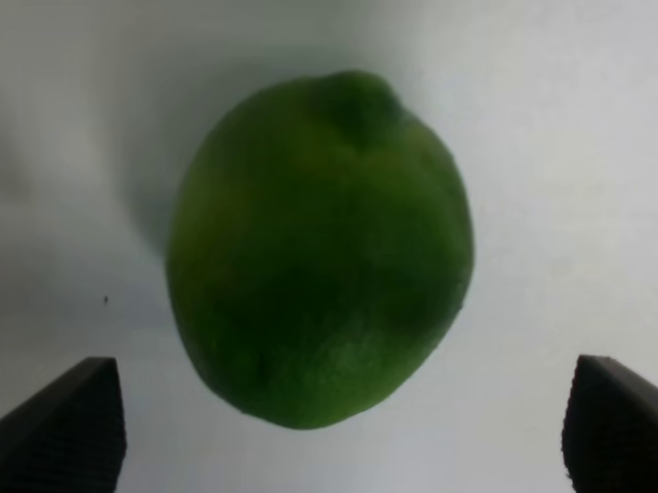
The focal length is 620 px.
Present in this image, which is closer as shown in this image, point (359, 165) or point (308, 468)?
point (359, 165)

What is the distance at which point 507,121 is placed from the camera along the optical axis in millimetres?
149

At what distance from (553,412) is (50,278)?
160 millimetres

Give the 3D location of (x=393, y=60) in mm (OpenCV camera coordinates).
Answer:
(14, -42, 142)

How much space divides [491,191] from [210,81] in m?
0.074

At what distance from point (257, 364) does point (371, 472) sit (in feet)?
0.399

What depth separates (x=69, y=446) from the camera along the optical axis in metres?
0.098

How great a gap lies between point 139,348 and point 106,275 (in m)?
0.028

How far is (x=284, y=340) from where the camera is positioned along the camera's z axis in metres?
0.113

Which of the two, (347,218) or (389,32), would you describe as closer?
(347,218)

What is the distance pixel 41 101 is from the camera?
5.98 inches

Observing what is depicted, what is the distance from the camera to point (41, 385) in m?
0.199

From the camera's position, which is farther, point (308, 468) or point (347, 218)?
point (308, 468)

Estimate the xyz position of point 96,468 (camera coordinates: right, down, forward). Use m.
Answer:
(-0.040, 0.038, 0.109)

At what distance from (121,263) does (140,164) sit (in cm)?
3.2

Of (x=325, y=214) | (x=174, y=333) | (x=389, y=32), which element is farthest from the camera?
(x=174, y=333)

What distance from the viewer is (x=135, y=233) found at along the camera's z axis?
172 mm

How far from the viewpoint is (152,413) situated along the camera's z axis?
206 millimetres

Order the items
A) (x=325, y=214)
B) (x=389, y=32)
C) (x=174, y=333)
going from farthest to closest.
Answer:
(x=174, y=333), (x=389, y=32), (x=325, y=214)

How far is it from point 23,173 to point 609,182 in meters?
0.149

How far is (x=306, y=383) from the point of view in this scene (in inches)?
4.63

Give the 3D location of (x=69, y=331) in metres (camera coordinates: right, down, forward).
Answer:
(-0.078, 0.025, 0.188)

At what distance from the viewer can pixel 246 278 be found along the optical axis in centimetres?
11.2
